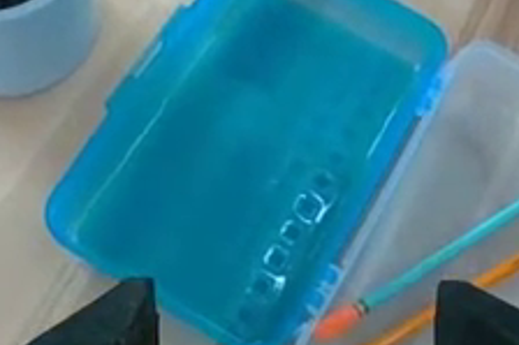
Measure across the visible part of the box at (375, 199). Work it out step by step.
True size ≈ 18.4 cm
Edge pixels: (292, 342), (466, 46)
Apparent size = √((466 − 292)² + (342 − 46)²) = 343 px
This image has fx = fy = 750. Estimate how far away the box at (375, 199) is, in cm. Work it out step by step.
Distance from the camera = focal length × true size / apparent size = 750 × 18.4 / 343 = 40.2 cm
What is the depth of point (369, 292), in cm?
38.6
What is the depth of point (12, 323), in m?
0.366
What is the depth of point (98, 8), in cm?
43.8
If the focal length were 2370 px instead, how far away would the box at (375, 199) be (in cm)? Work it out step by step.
Distance from the camera = focal length × true size / apparent size = 2370 × 18.4 / 343 = 127.1 cm
